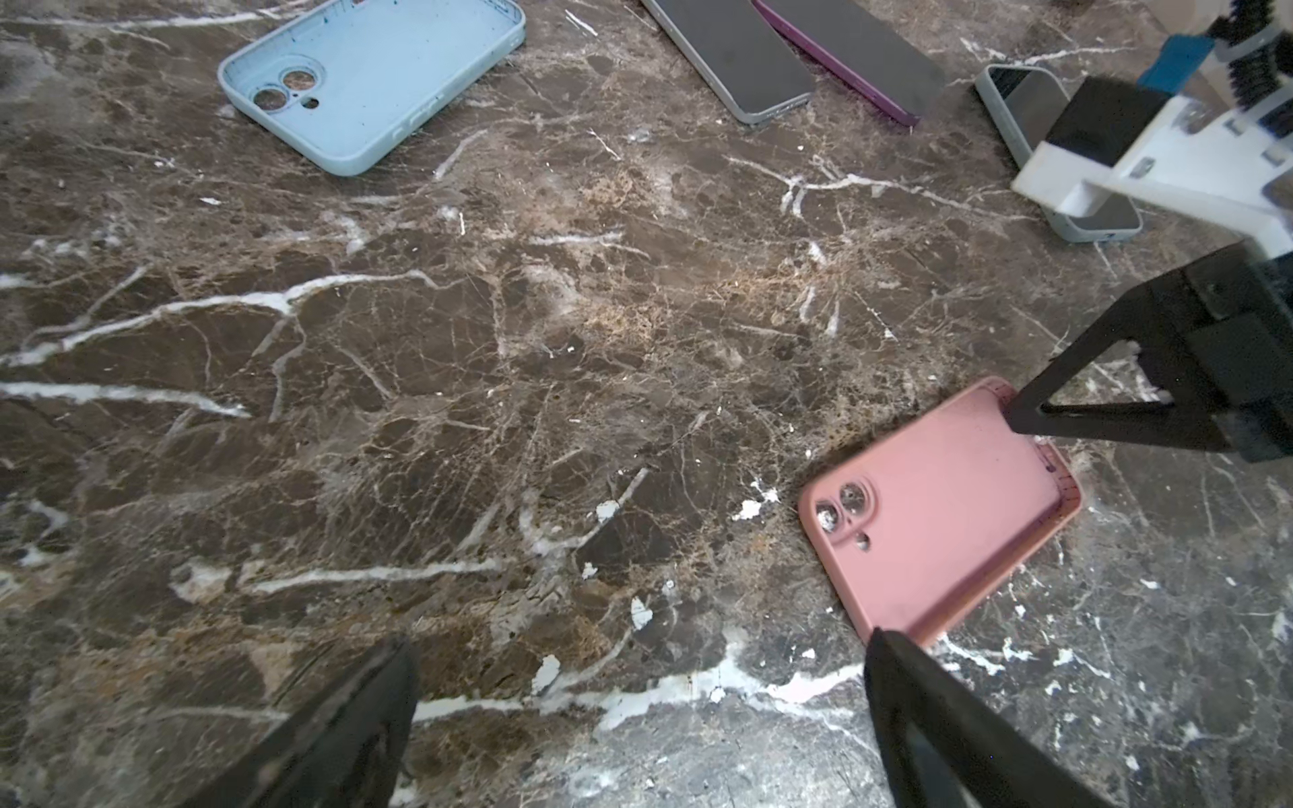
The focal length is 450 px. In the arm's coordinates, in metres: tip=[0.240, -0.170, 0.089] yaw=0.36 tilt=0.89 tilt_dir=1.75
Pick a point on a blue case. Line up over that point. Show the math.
Blue case: at (378, 76)
Going straight down, the gripper lands at: (588, 644)
Error right in the picture ≈ -0.119 m
Error up in the picture ≈ 0.250 m
Picture right, in the arm's axes = (cos(yaw), sin(yaw)) = (cos(0.36), sin(0.36)) = (0.936, 0.352)
Picture up, in the arm's axes = (-sin(yaw), cos(yaw)) = (-0.352, 0.936)
Move = error right × picture right + error up × picture up = -0.119 × (0.936, 0.352) + 0.250 × (-0.352, 0.936) = (-0.199, 0.192) m
Target = tip + move = (0.240, -0.170) + (-0.199, 0.192) = (0.041, 0.022) m
Distance to move = √((-0.199)² + 0.192²) = 0.277 m
Lined up already (within 0.02 m)? 0.277 ≥ 0.02, so no
